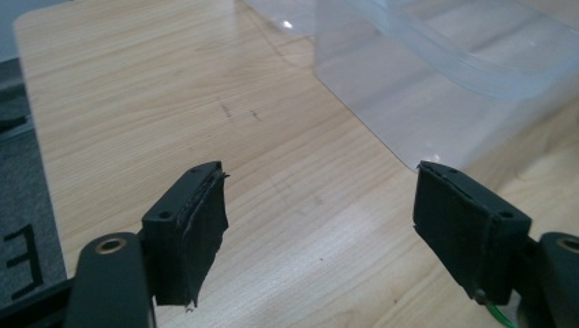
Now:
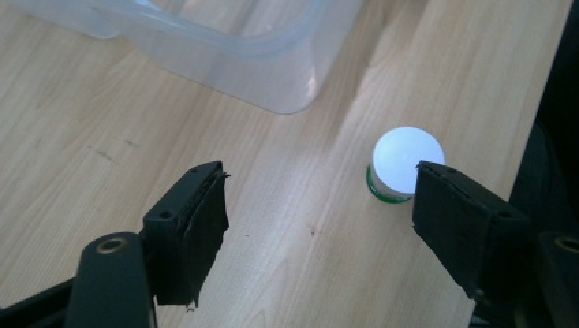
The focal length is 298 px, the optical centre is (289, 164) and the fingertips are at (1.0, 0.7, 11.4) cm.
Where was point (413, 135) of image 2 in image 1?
out of view
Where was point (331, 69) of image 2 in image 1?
[475, 160]
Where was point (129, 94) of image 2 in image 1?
[277, 80]
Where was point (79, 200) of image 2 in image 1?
[179, 131]
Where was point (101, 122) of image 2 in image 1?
[240, 86]
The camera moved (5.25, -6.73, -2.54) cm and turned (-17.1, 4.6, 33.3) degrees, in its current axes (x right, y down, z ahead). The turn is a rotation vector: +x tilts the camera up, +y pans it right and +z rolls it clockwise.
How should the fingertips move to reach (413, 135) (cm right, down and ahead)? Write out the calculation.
Match in image 1: out of view, so can't triangulate
Depth ≈ 17.6 cm
Right of the camera = (x − centre x) × depth / focal length = (413 − 289) × 17.6 / 298 = 7.3 cm
Down from the camera = (y − centre y) × depth / focal length = (135 − 164) × 17.6 / 298 = -1.7 cm
Offset = (right, down, depth) − fingertips = (7.3, -1.7, 17.6) − (1.0, 0.7, 11.4) = (6.3, -2.4, 6.2) cm
Would the fingertips close on that exact spot? no
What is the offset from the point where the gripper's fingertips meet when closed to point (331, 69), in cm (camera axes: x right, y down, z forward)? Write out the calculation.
Match in image 1: (475, 160)
Lens distortion: small
Without the rotation = (475, 160) rotated by (17.1, -4.6, -33.3) degrees = (401, -28)
Parallax in y = -28 − 69 = -97 px
Pixels from centre = -28 − 164 = -192 px
Depth = (focal length × move down − pixels from centre × move ahead) / parallax = (298 × (-6.73) − (-192) × (-2.54)) / (-97) = (-2005.54 − 487.68) / (-97) = -2493.22 / (-97) = 25.7 cm
Right of the camera = (x − centre x) × depth / focal length = (331 − 289) × 25.7 / 298 = 3.6 cm
Down from the camera = (y − centre y) × depth / focal length = (69 − 164) × 25.7 / 298 = -8.2 cm
Offset = (right, down, depth) − fingertips = (3.6, -8.2, 25.7) − (1.0, 0.7, 11.4) = (2.6, -8.9, 14.3) cm
Would the fingertips close on that exact spot? no
